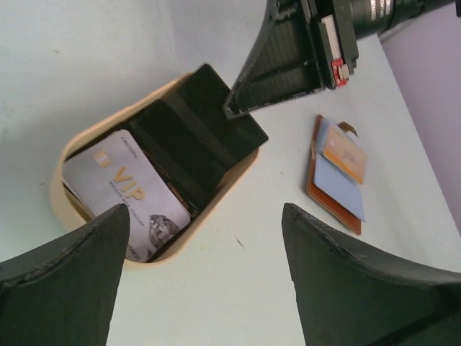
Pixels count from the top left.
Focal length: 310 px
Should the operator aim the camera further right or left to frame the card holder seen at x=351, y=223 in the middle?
right
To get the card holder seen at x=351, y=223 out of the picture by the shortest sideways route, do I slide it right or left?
right
